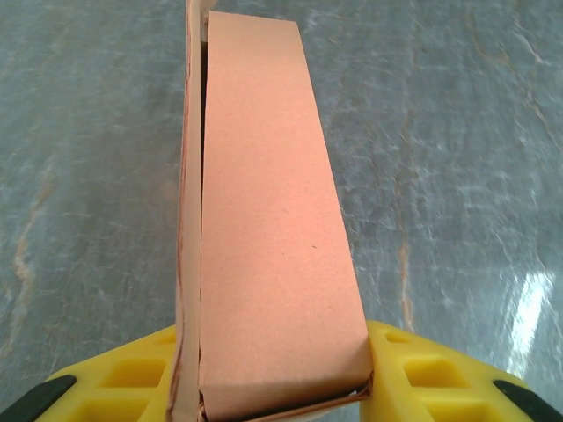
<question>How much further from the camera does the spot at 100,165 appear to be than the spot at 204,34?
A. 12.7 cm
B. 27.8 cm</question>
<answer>A</answer>
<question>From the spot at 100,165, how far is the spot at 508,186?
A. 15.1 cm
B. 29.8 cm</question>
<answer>B</answer>
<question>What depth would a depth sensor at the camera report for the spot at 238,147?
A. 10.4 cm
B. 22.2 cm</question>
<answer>A</answer>
